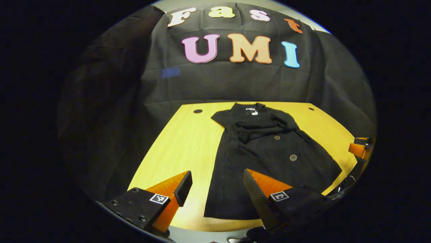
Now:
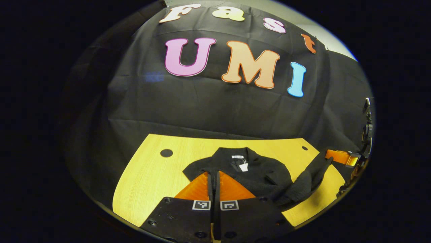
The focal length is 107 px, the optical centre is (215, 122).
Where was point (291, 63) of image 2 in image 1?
[282, 42]
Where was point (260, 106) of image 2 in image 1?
[264, 77]
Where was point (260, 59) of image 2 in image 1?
[255, 43]
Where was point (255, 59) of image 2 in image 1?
[251, 43]
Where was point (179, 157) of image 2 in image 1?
[207, 112]
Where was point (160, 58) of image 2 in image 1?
[180, 52]
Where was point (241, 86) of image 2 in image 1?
[246, 64]
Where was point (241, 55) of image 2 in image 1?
[240, 42]
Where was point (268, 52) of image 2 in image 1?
[260, 37]
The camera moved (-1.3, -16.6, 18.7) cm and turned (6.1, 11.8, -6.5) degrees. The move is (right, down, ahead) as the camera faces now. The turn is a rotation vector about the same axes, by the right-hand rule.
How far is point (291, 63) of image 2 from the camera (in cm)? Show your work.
Match in image 1: (282, 42)
Lens distortion: too large to triangulate
Estimated depth: about 46.5 cm
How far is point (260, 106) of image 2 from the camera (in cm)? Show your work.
Match in image 1: (264, 77)
Lens distortion: too large to triangulate
Estimated depth: about 60.9 cm
